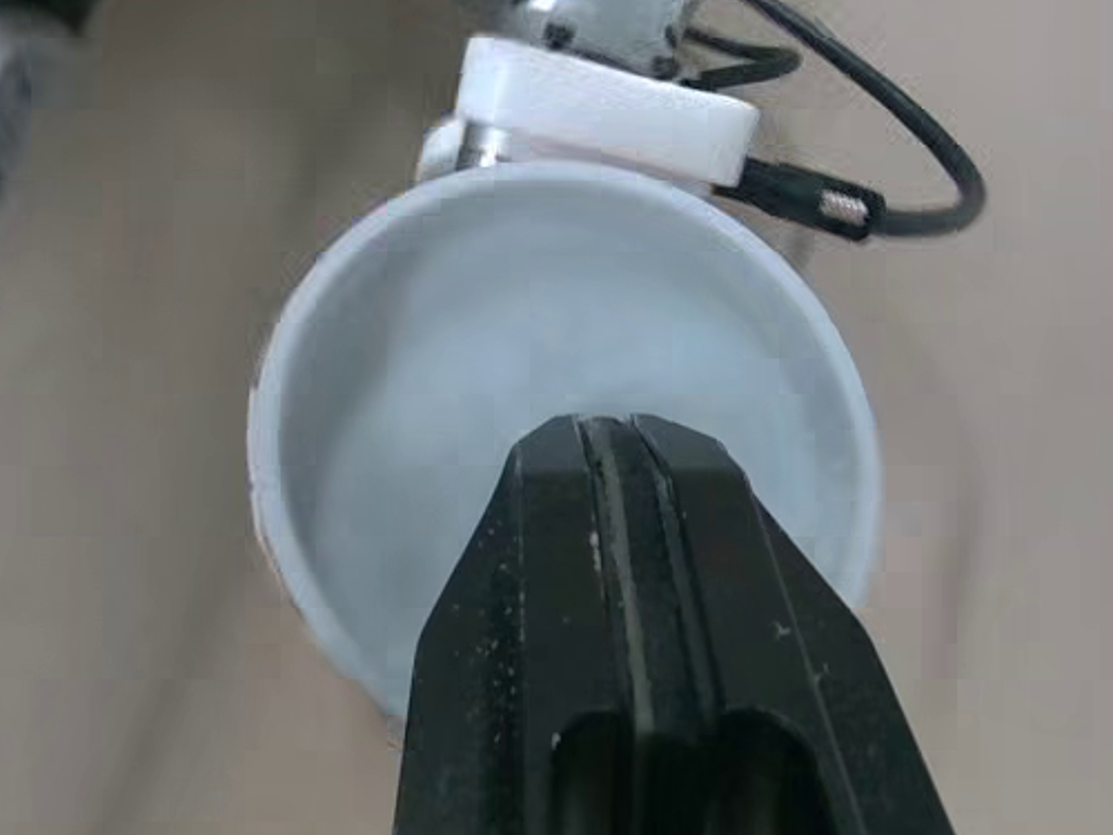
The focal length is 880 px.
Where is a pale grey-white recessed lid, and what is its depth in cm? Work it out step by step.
Position in the image: (466, 384)
Edges: (251, 484), (844, 342)
Size in pixels = √((844 − 251)² + (484 − 342)²) = 610 px
Actual size ≈ 6.6 cm
Depth = focal length × actual size / size in pixels = 880 × 6.6 / 610 = 9.5 cm
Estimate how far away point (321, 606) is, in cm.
8.2
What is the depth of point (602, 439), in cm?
9.0
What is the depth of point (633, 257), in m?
0.103
